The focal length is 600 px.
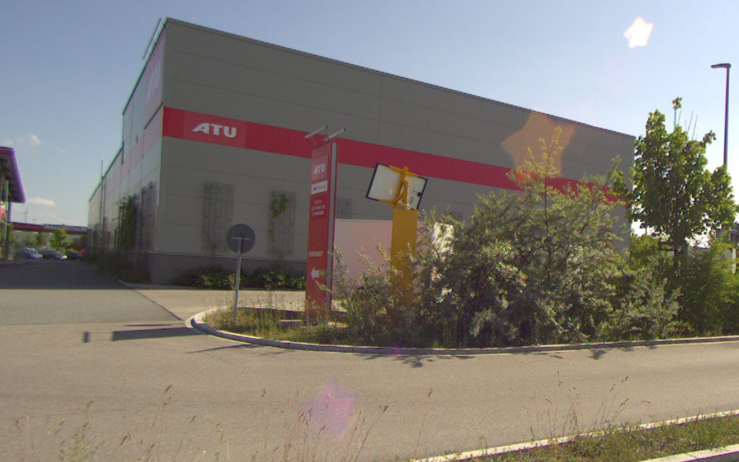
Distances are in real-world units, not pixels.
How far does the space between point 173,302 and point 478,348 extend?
31.2 feet

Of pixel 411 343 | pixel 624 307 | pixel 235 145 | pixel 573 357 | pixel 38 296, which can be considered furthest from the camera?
pixel 235 145

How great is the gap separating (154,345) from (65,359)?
1.25 m

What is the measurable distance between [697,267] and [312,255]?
28.2 ft

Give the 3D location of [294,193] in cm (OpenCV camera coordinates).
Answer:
(-294, -144, 2517)

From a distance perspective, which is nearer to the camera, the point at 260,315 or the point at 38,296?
the point at 260,315

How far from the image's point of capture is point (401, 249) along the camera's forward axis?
1142 centimetres

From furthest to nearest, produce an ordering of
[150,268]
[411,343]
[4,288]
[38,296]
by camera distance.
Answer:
[150,268], [4,288], [38,296], [411,343]

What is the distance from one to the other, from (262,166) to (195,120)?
111 inches

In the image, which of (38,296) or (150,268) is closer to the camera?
(38,296)

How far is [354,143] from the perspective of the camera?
26319 mm

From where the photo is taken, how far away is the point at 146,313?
44.1 ft

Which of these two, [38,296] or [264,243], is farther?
[264,243]

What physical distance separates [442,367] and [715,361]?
453 centimetres

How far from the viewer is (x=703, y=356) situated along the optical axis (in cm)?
902

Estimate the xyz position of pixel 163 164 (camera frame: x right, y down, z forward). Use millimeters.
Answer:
(-7272, -2274, 23163)

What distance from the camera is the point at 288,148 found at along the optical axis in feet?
82.3

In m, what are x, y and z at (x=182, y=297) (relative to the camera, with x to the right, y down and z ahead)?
(-5.23, 1.83, 18.02)

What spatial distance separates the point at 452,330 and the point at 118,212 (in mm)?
29162

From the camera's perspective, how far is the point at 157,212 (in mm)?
22983

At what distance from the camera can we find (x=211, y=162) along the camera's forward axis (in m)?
23.8

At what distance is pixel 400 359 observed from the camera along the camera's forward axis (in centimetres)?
865

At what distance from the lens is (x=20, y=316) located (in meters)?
12.4
